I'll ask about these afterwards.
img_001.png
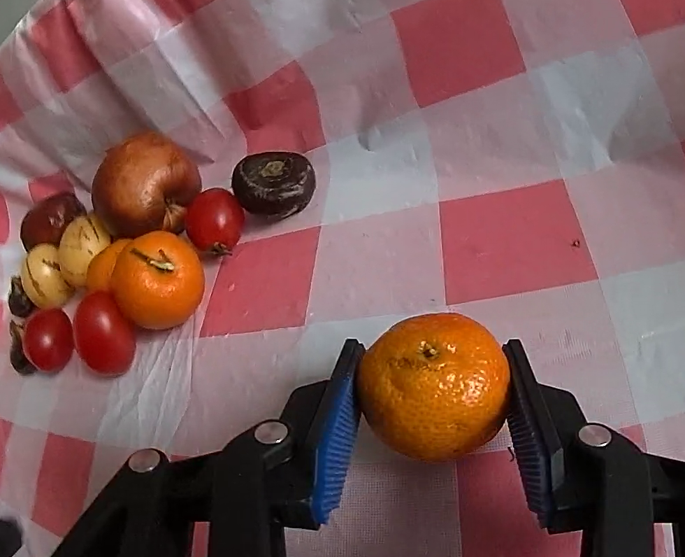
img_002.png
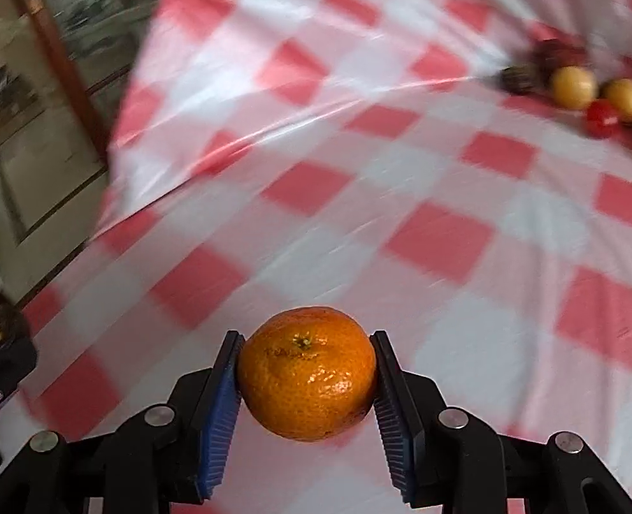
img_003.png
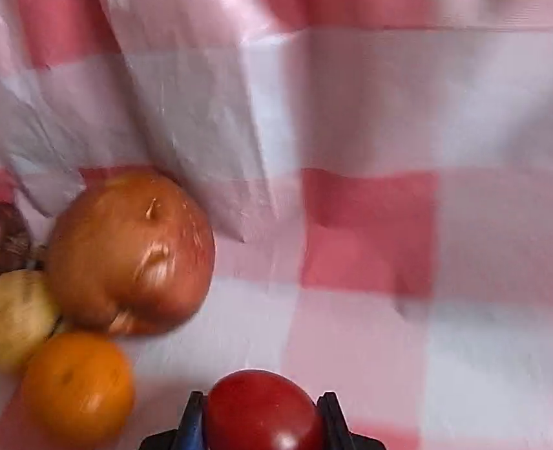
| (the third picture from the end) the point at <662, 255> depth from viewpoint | 12.4 cm |
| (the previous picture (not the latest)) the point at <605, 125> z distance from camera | 26.1 cm |
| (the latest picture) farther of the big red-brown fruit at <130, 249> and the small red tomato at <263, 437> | The big red-brown fruit |
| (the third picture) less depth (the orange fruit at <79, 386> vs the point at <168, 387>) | The orange fruit at <79, 386> |
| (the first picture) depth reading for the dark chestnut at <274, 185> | 20.4 cm |
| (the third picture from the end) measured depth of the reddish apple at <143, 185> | 21.1 cm |
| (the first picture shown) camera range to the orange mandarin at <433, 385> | 9.3 cm |
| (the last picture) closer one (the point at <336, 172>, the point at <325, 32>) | The point at <325, 32> |
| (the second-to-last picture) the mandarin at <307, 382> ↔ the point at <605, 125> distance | 33.8 cm |
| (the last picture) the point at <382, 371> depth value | 13.6 cm |
